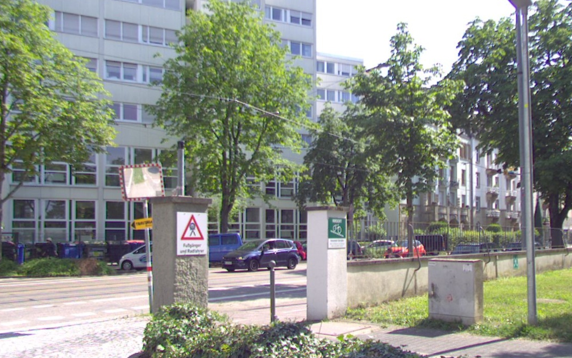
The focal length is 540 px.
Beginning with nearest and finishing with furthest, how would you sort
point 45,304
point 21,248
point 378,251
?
point 378,251, point 45,304, point 21,248

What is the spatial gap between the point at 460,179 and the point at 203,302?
71.0 meters

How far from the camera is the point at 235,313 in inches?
434

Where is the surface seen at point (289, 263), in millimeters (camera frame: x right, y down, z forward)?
(189, 4106, 26905)

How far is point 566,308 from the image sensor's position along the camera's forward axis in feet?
28.4

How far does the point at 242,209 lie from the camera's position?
45.4m

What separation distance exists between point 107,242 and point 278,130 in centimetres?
1464

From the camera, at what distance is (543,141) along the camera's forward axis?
28.6 metres

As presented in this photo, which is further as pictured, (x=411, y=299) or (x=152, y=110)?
(x=152, y=110)

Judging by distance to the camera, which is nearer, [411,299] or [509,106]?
[411,299]

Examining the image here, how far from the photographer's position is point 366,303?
31.5 ft

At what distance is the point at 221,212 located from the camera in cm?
4147

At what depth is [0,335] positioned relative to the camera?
9654 mm

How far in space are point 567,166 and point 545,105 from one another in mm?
3580

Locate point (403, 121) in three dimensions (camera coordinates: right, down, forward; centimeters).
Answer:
(395, -186, 1798)

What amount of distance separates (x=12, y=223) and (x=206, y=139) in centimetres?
1332

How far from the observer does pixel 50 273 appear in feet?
79.2

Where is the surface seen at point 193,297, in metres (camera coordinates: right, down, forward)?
(-1.17, 1.45, 6.85)

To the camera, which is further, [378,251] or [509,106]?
[509,106]

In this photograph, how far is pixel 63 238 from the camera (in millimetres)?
37056

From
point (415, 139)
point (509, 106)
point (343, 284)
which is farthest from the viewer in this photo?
point (509, 106)

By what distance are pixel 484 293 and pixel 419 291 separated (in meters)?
3.43

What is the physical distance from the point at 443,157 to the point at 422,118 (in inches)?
65.1
